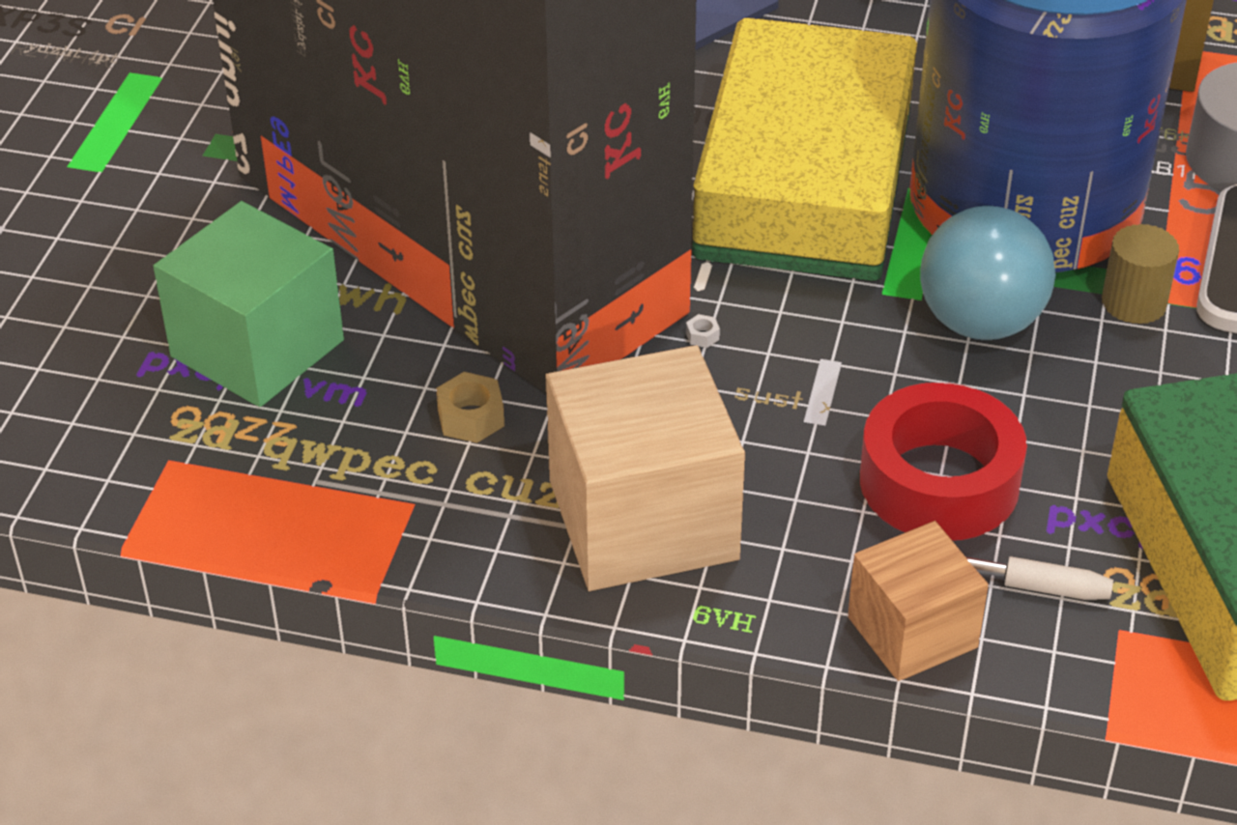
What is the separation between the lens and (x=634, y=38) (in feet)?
2.178

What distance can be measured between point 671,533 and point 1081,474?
5.29 inches

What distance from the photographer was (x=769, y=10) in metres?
0.885

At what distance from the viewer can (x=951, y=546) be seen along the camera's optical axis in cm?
65.2

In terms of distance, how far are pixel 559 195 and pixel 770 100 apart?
0.142 m

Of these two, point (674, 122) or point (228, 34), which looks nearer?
point (674, 122)

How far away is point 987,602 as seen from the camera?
67.3 centimetres

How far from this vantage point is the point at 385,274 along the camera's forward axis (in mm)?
773

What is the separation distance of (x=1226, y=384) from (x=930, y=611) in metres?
0.123

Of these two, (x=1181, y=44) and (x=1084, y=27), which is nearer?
(x=1084, y=27)

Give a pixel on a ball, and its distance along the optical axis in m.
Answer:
(987,272), 0.723 m

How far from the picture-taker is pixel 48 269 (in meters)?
0.781

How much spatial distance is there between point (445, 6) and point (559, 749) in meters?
0.917

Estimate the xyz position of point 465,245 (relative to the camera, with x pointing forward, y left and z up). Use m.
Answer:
(0.725, 0.048, 0.052)

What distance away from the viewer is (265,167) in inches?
31.37

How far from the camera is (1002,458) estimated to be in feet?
2.258

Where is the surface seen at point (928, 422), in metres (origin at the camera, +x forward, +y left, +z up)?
(0.712, -0.095, -0.003)

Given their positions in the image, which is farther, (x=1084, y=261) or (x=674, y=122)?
(x=1084, y=261)
